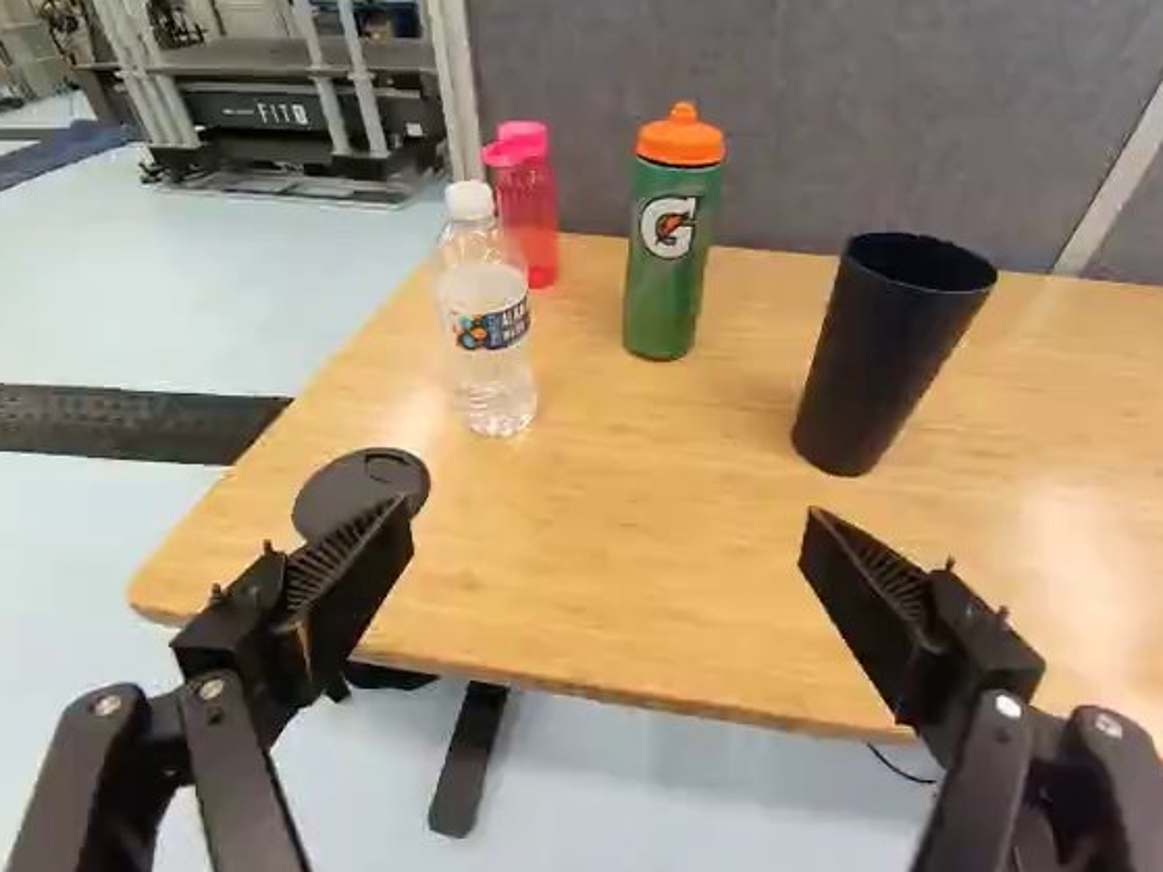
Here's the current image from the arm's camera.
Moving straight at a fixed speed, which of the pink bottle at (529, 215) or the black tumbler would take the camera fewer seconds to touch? the black tumbler
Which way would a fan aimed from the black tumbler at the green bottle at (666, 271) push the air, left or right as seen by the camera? left
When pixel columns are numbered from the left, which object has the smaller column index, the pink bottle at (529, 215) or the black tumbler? the pink bottle
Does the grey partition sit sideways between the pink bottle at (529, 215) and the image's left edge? no
